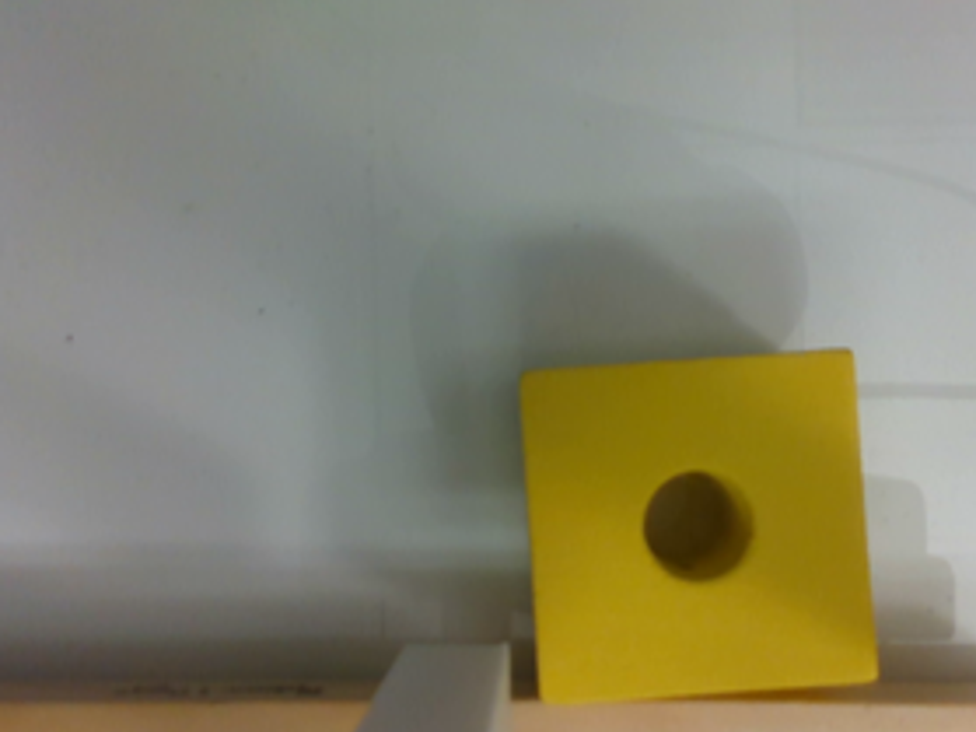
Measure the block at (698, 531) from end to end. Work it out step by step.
Actual span ≈ 4.9 cm
Endpoints: (687, 364), (710, 692)
Span in the image = sqrt((710 - 687)^2 + (692 - 364)^2) = 329 px
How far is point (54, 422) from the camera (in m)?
0.184
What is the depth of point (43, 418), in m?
0.184
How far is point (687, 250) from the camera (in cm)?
18.9
